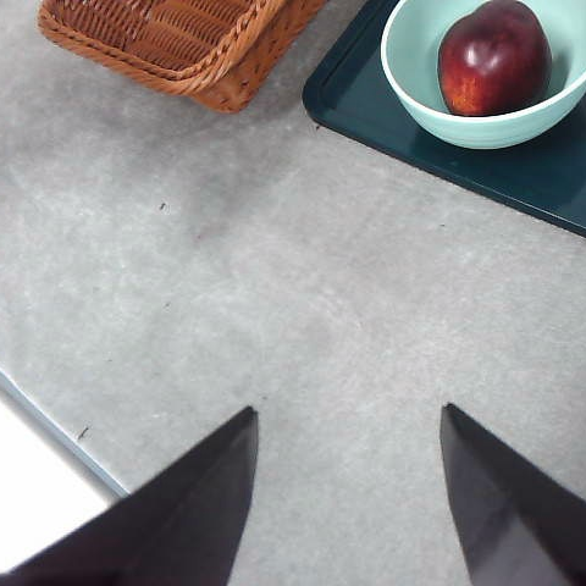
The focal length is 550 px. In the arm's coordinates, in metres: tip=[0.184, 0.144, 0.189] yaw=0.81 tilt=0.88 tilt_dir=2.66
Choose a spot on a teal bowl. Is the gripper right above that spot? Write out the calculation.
Teal bowl: pixel (576, 25)
Going straight down, the gripper lands at: (453, 503)
Gap right in the image ≈ 0.094 m
Gap up in the image ≈ 0.248 m
Image right, in the arm's axes = (cos(yaw), sin(yaw)) = (cos(0.81), sin(0.81)) = (0.689, 0.724)
Image up, in the arm's axes = (-sin(yaw), cos(yaw)) = (-0.724, 0.689)
Move = gap right · image right + gap up · image up = 0.094 · (0.689, 0.724) + 0.248 · (-0.724, 0.689) = (-0.115, 0.239) m
New position = tip + move = (0.184, 0.144) + (-0.115, 0.239) = (0.069, 0.383) m
Distance to move = √((-0.115)² + 0.239²) = 0.265 m
Lined up (within 0.02 m)? 0.265 ≥ 0.02, so no
